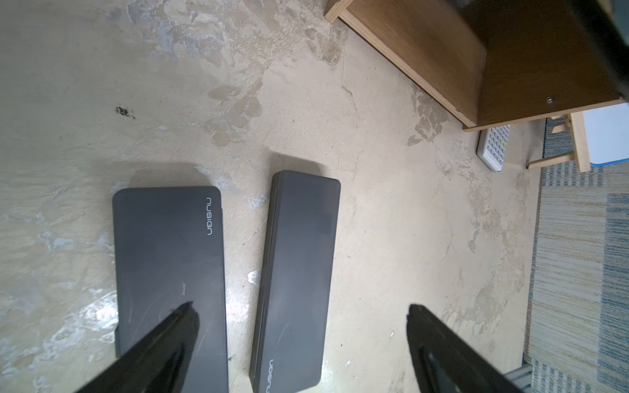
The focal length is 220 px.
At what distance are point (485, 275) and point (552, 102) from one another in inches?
12.16

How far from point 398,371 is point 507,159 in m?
0.468

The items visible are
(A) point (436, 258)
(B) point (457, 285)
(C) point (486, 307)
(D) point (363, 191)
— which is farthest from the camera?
(C) point (486, 307)

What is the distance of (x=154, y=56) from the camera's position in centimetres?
17.3

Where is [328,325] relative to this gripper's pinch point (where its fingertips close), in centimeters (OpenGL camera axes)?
(2.7, -9.6, -16.1)

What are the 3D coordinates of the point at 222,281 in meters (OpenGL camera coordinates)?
(-0.066, -0.068, -0.176)

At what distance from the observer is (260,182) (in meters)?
0.216

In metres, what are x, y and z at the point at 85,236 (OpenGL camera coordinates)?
(-0.155, -0.030, -0.155)

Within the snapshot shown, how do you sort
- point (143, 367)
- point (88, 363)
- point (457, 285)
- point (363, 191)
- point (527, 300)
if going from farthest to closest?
1. point (527, 300)
2. point (457, 285)
3. point (363, 191)
4. point (88, 363)
5. point (143, 367)

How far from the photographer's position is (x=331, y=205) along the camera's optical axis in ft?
0.732

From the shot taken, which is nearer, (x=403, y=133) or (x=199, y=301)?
(x=199, y=301)

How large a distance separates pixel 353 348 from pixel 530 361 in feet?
2.108

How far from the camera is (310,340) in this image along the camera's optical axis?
21.4cm

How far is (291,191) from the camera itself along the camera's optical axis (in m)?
0.202

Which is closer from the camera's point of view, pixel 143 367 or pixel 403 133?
pixel 143 367

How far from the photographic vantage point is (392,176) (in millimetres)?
304

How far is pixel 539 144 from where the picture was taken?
58.1 centimetres

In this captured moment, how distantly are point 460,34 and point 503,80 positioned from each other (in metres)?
0.102

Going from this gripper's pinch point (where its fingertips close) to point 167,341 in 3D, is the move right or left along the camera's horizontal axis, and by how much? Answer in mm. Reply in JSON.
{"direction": "left", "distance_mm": 45}

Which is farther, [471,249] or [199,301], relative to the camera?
[471,249]

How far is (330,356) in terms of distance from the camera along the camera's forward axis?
25.8 cm

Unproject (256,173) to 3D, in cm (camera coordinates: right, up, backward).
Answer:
(-4.7, 1.6, -21.4)

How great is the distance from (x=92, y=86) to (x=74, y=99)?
14 millimetres

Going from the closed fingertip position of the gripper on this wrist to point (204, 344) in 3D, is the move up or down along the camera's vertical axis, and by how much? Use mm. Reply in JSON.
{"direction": "down", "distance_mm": 60}

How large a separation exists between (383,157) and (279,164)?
15.1cm

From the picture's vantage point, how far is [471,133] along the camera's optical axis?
0.407 m

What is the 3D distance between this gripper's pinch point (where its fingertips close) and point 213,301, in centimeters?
10.9
